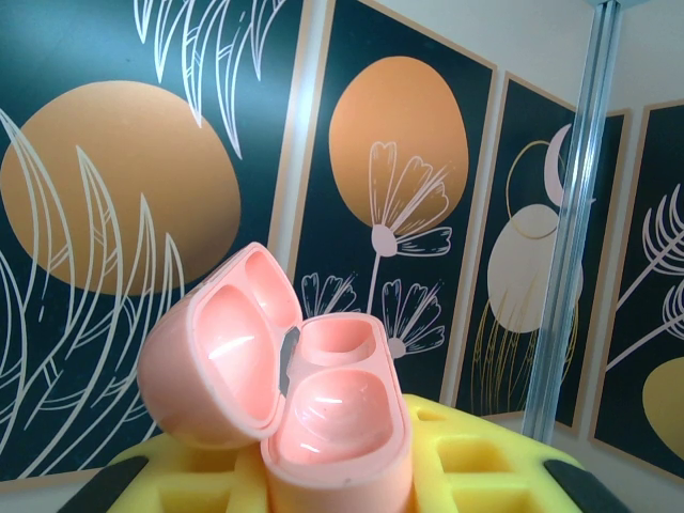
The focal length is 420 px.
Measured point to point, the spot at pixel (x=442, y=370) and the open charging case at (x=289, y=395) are 70 cm apart.
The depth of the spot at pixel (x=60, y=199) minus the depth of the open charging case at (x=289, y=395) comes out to 35 cm.
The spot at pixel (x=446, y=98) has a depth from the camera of 66 cm.
